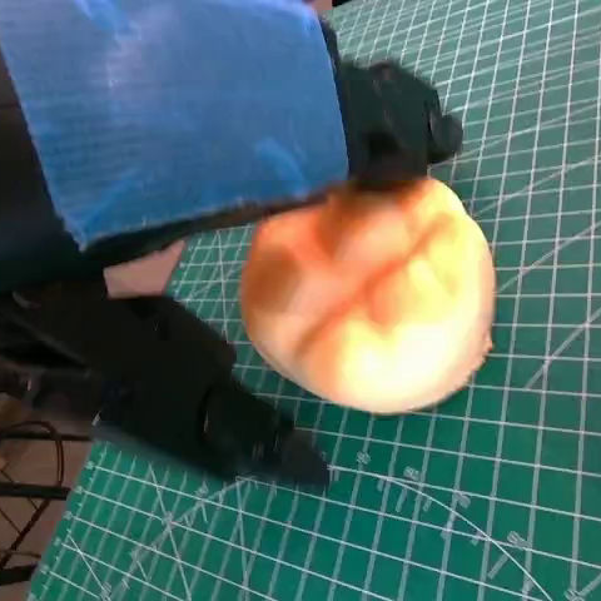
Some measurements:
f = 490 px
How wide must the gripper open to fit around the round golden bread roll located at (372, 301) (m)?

Something like 0.071 m.

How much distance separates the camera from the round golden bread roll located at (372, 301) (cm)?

About 12.5 cm.

